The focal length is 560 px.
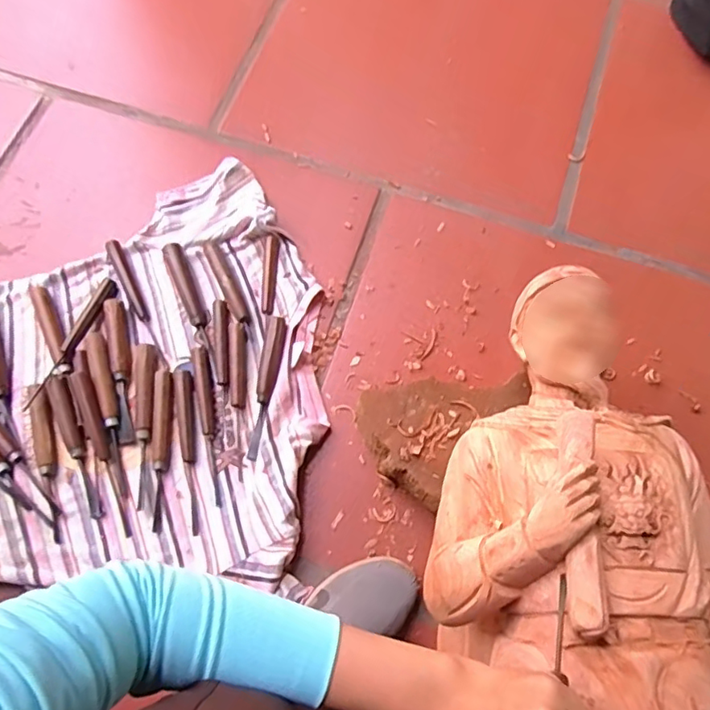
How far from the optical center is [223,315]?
28.38 inches

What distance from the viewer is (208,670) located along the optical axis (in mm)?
307

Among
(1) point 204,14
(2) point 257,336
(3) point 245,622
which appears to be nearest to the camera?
(3) point 245,622

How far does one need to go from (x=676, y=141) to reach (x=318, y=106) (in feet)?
1.89

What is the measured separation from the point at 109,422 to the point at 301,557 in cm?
27.4

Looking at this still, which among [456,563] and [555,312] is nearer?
[456,563]

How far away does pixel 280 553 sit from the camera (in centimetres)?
58.3

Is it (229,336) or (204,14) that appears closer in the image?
(229,336)

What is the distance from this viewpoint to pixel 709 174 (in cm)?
88.4

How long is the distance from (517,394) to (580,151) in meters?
0.46

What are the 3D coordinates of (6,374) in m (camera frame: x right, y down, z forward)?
(-0.429, 0.026, 0.707)

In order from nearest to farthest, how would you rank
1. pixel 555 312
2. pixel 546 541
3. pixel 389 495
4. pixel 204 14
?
pixel 546 541 → pixel 555 312 → pixel 389 495 → pixel 204 14

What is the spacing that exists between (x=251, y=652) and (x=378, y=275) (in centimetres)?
53.1

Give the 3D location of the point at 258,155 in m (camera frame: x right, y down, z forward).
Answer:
(-0.139, -0.288, 0.841)

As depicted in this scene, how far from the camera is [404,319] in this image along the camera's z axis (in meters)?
0.72

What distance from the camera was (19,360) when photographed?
717mm

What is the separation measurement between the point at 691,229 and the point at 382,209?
46.8cm

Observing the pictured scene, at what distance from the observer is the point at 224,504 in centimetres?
63.3

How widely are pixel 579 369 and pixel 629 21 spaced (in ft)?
2.78

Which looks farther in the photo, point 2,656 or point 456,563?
point 456,563

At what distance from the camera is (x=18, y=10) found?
44.02 inches

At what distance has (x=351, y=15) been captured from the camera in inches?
38.36

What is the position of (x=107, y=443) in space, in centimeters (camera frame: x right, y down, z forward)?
(-28.7, 10.5, 65.8)
